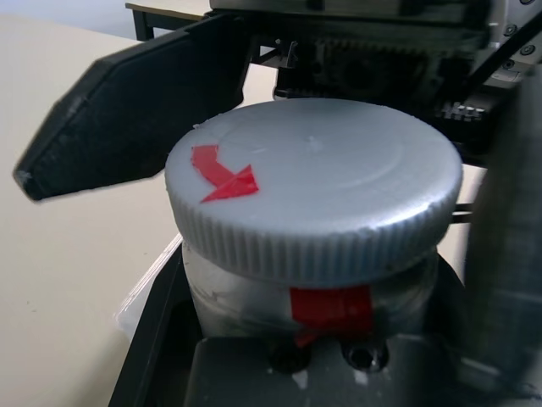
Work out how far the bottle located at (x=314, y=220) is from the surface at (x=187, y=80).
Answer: Approx. 5.8 centimetres
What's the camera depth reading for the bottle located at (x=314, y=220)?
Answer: Approx. 5.4 centimetres
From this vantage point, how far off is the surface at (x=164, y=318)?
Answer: Approx. 7.6 centimetres
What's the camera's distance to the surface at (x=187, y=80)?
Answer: Approx. 8.9 centimetres
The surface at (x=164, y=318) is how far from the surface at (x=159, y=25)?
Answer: Approx. 149.1 centimetres
